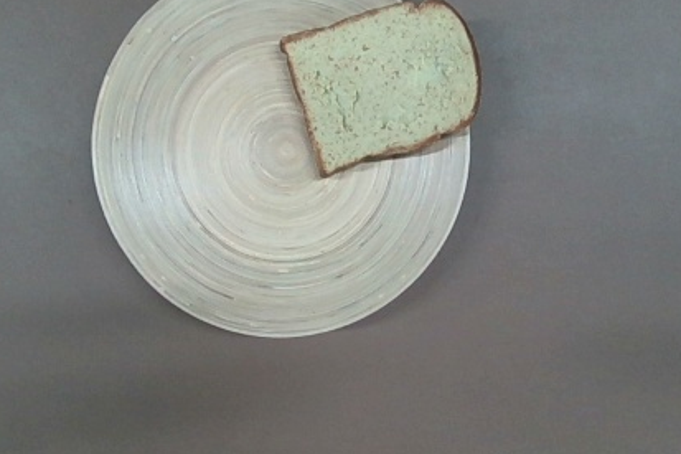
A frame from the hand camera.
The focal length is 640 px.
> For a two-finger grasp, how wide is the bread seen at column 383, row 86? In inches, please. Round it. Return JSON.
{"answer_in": 6}
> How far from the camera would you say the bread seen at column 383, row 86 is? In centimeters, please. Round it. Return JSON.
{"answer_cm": 49}
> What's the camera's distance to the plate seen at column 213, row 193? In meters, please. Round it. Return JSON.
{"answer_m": 0.54}
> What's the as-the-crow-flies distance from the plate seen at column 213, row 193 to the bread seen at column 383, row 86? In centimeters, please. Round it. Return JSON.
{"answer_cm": 17}
